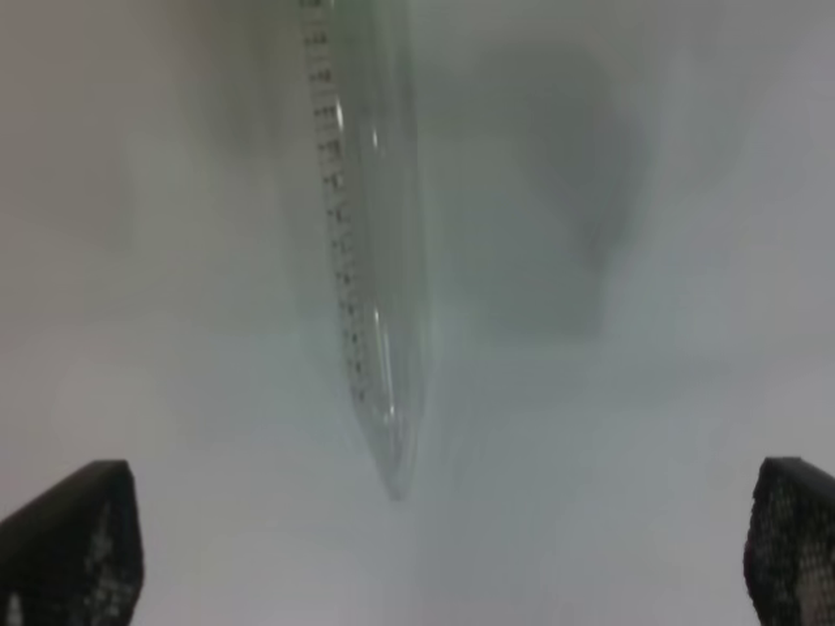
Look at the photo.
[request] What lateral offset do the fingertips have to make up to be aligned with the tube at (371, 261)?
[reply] Approximately 14 millimetres left.
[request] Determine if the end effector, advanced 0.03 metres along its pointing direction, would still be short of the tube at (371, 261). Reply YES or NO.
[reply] YES.
